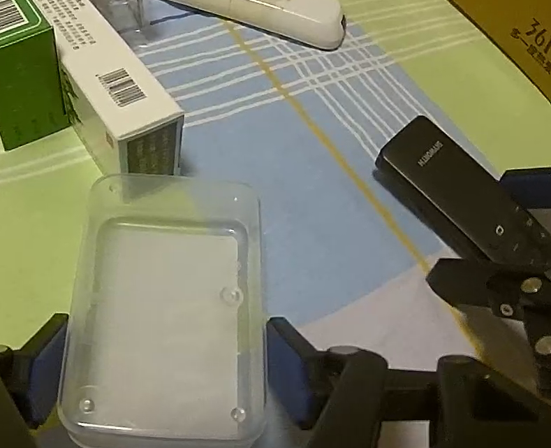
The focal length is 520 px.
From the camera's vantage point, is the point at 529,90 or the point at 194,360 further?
the point at 529,90

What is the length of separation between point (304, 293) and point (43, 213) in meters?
0.101

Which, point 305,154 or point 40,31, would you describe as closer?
point 40,31

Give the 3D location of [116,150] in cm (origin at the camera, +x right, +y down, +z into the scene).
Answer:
(-5.2, -2.4, 16.5)

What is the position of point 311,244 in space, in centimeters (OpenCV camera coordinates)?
(1.4, 0.8, 19.8)

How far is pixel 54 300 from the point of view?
16.4 cm

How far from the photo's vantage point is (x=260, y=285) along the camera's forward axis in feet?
0.547

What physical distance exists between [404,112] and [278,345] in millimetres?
158

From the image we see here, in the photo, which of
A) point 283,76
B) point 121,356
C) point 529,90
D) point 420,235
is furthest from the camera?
point 529,90

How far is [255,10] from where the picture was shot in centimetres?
25.6

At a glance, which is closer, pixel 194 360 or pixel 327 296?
pixel 194 360

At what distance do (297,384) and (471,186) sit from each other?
13.3 cm

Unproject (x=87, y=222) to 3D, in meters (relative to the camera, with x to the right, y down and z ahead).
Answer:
(-0.063, 0.000, 0.167)

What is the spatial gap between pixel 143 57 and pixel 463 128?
0.165m

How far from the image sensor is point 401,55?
10.94 inches

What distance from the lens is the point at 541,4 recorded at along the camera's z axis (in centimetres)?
26.4

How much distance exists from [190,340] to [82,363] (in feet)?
0.107

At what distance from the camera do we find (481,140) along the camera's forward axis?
0.254m

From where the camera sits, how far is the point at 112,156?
0.174m

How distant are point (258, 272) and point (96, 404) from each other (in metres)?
0.066

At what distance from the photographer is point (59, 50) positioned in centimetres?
17.6

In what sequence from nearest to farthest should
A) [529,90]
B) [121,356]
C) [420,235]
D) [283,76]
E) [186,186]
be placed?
1. [121,356]
2. [186,186]
3. [420,235]
4. [283,76]
5. [529,90]

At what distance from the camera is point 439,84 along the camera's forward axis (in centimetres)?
27.1
